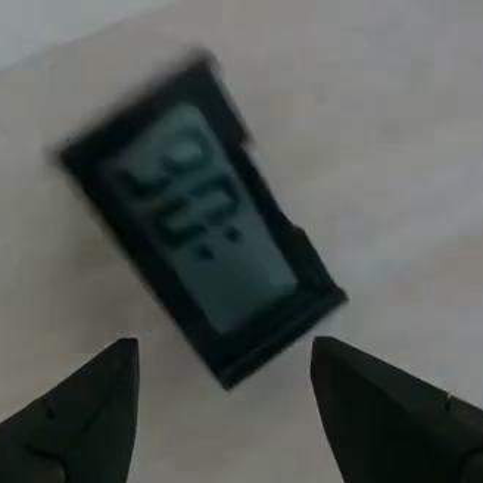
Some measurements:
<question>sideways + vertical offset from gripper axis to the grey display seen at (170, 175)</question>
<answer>0.5 inches to the left; 1.6 inches up</answer>
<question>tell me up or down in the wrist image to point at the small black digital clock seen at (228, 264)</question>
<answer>up</answer>
